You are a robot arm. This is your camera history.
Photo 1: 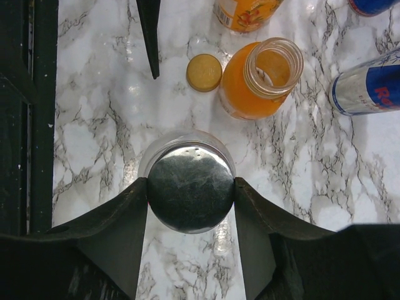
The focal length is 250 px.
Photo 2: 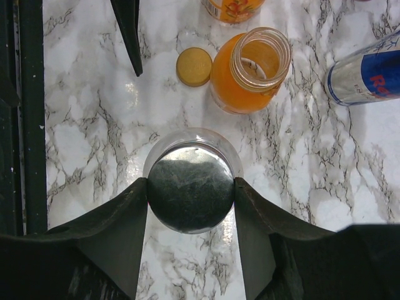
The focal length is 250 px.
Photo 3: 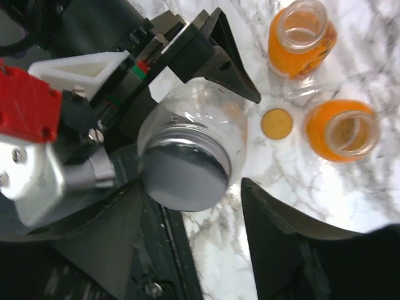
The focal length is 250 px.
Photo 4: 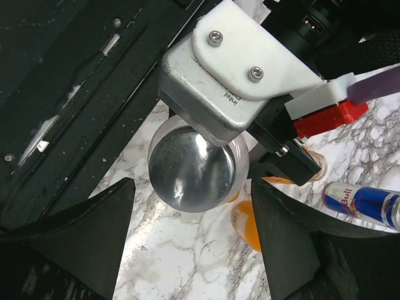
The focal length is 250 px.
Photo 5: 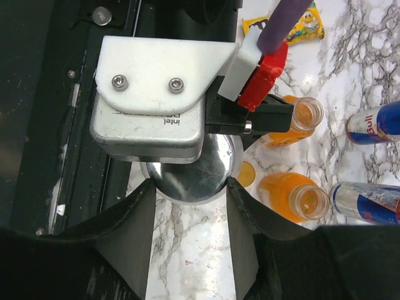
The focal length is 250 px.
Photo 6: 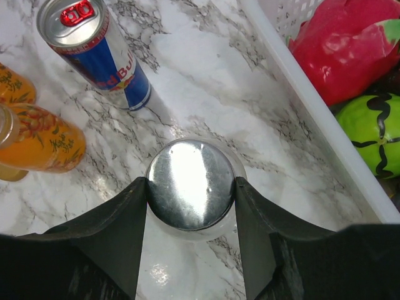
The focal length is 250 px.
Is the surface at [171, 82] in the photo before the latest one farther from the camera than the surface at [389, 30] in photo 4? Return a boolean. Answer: False
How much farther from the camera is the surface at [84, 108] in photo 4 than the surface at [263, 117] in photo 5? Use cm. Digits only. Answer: 20.4
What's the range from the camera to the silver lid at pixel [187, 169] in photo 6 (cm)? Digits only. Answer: 13.8
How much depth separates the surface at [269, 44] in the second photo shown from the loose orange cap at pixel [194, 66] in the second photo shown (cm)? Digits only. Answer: 9.5
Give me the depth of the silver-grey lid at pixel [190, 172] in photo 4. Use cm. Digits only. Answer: 14.4
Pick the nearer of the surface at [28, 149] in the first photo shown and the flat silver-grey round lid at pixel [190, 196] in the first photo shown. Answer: flat silver-grey round lid at pixel [190, 196] in the first photo shown
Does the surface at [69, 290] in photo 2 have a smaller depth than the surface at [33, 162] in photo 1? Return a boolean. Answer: True
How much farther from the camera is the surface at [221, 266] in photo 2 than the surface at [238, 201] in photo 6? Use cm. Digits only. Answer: 15.9
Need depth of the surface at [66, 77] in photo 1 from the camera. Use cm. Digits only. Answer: 27.5
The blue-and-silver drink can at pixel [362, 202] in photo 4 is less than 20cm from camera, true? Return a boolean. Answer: False
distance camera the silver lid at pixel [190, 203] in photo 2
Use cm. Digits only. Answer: 14.0
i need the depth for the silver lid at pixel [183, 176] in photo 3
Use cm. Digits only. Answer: 13.4
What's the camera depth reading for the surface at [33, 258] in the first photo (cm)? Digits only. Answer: 4.7
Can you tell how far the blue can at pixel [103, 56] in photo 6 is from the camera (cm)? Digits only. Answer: 19.4
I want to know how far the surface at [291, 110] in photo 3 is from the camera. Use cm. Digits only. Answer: 31.2
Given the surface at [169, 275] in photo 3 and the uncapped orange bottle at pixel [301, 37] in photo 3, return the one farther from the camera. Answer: surface at [169, 275] in photo 3
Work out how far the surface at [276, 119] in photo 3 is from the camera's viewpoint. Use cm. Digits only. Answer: 31.0
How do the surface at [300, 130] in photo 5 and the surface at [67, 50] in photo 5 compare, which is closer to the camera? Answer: surface at [300, 130] in photo 5
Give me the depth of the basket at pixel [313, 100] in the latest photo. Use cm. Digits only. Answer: 18.3
